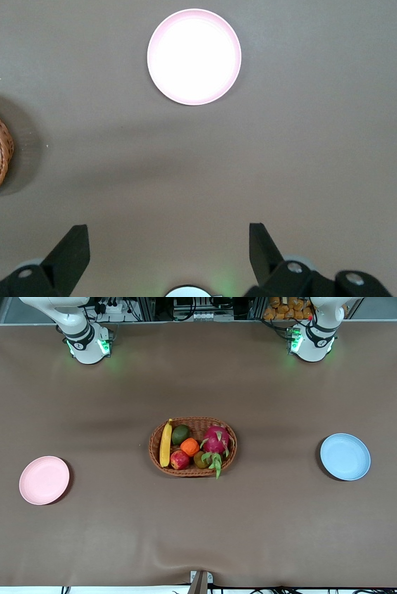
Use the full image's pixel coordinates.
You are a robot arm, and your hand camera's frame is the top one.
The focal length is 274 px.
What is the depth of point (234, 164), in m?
0.634
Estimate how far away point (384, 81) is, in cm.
59.1
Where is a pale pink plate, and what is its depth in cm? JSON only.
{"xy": [194, 56], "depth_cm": 57.8}
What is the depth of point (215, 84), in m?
0.586
